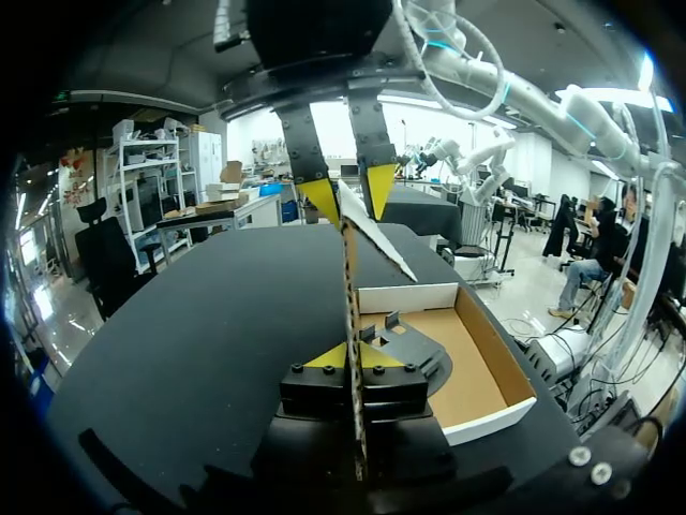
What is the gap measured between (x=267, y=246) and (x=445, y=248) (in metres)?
1.492

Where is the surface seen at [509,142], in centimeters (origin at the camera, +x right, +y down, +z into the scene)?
(96.7, -76.0, 99.0)

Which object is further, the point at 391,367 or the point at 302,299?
the point at 302,299

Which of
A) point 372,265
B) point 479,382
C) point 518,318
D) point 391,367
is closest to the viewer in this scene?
point 391,367

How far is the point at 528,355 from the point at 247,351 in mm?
1140

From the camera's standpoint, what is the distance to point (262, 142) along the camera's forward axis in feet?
12.983

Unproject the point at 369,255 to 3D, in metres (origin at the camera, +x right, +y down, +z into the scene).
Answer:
(0.036, -0.021, 0.503)

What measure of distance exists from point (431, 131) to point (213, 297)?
5068 mm

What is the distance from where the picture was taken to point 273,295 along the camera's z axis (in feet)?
1.166

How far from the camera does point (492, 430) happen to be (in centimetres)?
12.6

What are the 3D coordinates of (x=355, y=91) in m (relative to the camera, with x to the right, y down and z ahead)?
(0.002, -0.114, 0.116)

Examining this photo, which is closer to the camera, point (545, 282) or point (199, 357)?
point (199, 357)

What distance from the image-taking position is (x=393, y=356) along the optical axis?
21.5 centimetres

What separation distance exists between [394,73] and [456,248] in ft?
4.435

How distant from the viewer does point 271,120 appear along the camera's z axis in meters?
3.791

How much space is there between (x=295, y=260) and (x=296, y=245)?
0.328 ft

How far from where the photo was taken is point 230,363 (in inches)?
8.63

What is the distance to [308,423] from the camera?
0.199 ft

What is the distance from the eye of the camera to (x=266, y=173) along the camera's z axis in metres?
4.231

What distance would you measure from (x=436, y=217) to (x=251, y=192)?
1.345m

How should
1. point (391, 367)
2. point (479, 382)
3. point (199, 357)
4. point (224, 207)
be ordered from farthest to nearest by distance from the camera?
point (224, 207) > point (199, 357) > point (479, 382) > point (391, 367)

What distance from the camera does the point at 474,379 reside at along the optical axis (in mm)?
192

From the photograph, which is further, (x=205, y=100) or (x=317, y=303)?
(x=205, y=100)
